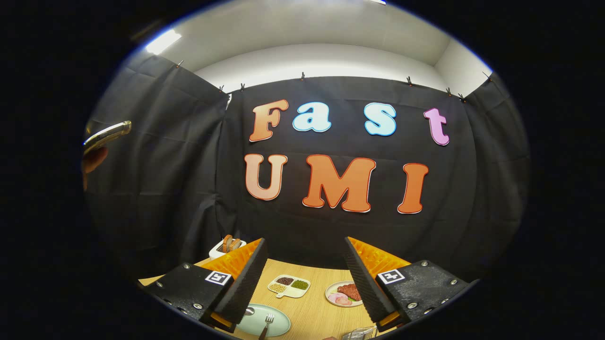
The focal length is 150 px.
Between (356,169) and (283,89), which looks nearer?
(356,169)

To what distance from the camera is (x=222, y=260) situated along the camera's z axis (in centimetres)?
8.9

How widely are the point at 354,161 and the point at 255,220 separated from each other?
29.37 inches

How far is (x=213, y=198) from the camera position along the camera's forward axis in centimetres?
96.8

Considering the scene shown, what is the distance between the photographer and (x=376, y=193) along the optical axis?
745mm

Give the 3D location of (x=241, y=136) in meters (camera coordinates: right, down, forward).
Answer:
(-0.457, -0.323, 0.994)

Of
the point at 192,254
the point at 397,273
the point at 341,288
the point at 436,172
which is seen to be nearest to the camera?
the point at 397,273

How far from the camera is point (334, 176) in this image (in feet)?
2.647

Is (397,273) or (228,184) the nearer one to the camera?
(397,273)

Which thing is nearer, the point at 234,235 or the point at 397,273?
the point at 397,273

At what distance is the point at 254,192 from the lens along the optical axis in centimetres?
94.8

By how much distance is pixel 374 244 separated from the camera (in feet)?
2.407

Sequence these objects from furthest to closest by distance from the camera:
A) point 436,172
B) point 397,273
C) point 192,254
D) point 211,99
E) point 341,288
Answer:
point 211,99 > point 192,254 > point 436,172 > point 341,288 > point 397,273

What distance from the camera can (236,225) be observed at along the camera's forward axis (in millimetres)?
1040

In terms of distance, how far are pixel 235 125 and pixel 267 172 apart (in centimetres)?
48.8

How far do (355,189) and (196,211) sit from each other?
3.413 ft

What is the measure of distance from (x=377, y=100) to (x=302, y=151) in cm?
58.0

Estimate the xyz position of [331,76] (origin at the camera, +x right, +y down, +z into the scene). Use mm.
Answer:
(166, -777, 833)

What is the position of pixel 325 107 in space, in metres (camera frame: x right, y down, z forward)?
(0.114, -0.464, 0.832)

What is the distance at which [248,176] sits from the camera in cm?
96.0

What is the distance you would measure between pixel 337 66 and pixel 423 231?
139.6cm

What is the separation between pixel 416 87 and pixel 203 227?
1854 mm

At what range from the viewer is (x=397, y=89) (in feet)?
2.325
